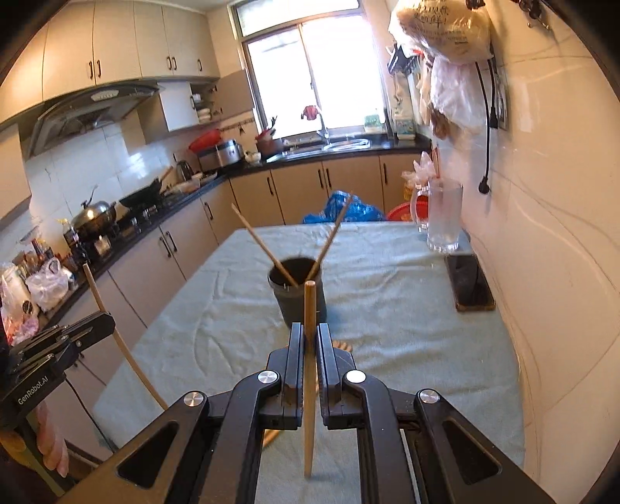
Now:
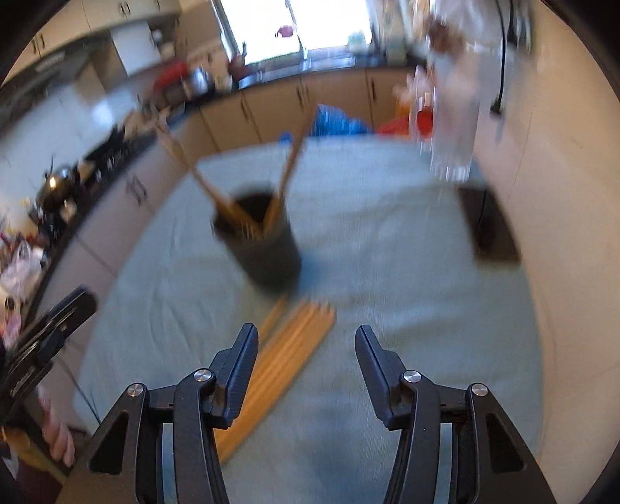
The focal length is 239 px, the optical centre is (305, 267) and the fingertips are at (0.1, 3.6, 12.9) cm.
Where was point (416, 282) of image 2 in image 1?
[411, 327]
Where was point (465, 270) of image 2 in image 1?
[449, 318]
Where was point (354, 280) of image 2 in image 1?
[366, 325]
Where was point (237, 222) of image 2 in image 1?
[284, 276]
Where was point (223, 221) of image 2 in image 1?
[274, 274]
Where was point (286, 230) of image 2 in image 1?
[319, 286]
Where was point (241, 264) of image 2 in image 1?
[280, 311]
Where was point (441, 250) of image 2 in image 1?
[431, 304]
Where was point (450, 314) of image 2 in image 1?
[436, 349]
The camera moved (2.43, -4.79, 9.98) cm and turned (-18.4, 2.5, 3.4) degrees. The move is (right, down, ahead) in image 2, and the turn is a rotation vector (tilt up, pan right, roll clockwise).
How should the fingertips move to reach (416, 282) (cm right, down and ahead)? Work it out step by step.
In image 1: (411, 327)
Lens distortion: too large to triangulate
Depth ≈ 25.5 cm
Right of the camera ≈ 12.8 cm
Down from the camera ≈ 1.7 cm
Offset = (right, down, depth) − fingertips = (12.8, 1.7, 25.5) − (0.1, 3.6, 12.9) = (12.7, -1.9, 12.6) cm
Between the fingers? no
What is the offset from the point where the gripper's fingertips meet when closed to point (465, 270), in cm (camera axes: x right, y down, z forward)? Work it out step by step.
In image 1: (449, 318)
Lens distortion: too large to triangulate
Depth ≈ 24.6 cm
Right of the camera ≈ 19.7 cm
Down from the camera ≈ 0.3 cm
Offset = (right, down, depth) − fingertips = (19.7, 0.3, 24.6) − (0.1, 3.6, 12.9) = (19.6, -3.3, 11.7) cm
Between the fingers? no
